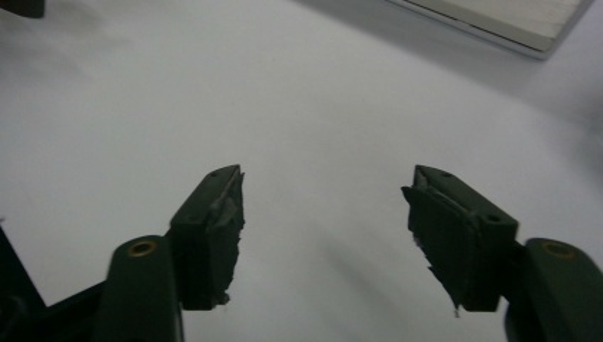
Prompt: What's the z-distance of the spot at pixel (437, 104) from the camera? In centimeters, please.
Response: 19.2 cm.

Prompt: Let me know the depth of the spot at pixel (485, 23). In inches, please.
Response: 8.3 in.

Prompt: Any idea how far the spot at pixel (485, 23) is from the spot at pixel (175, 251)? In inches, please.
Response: 9.5 in.

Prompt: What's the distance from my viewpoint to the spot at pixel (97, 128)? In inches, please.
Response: 8.0 in.

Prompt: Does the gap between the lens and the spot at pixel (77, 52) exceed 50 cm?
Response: No.

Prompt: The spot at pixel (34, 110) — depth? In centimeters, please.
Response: 21.4 cm.

